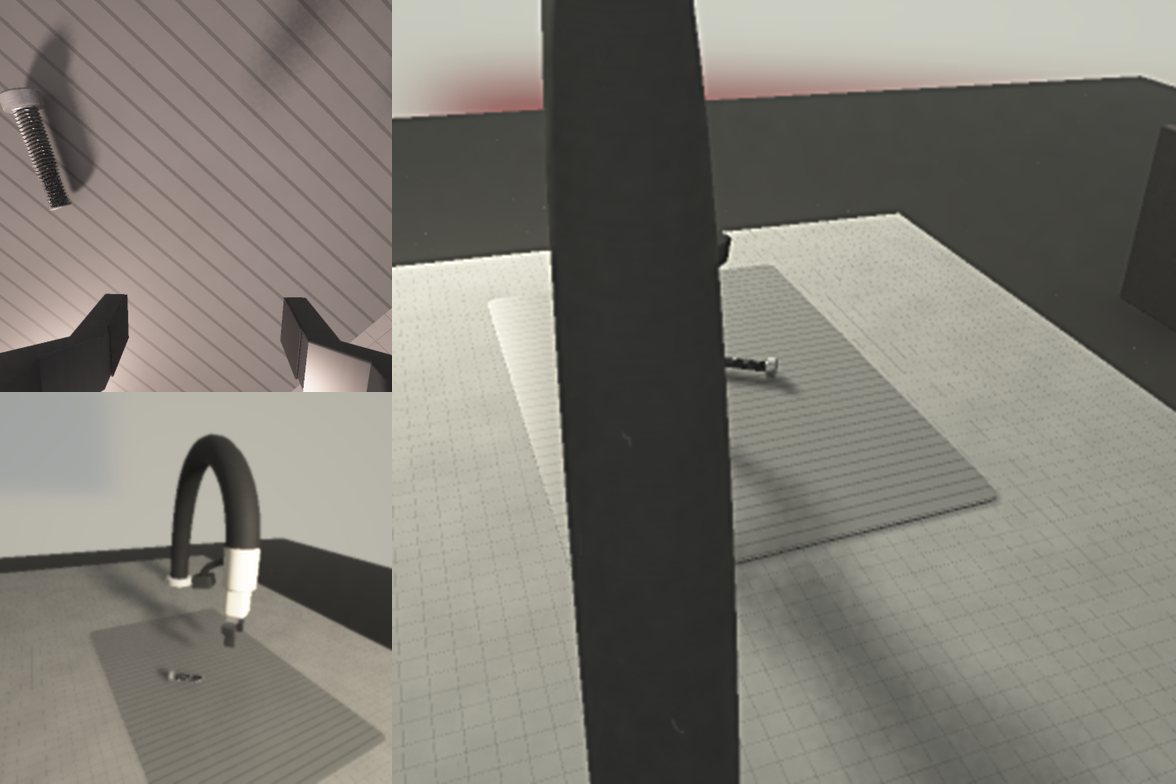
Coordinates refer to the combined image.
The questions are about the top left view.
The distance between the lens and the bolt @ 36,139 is 13.9 centimeters.
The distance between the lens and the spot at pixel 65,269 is 16.8 centimeters.
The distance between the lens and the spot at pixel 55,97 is 14.8 centimeters.
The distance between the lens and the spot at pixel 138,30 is 13.9 centimeters.
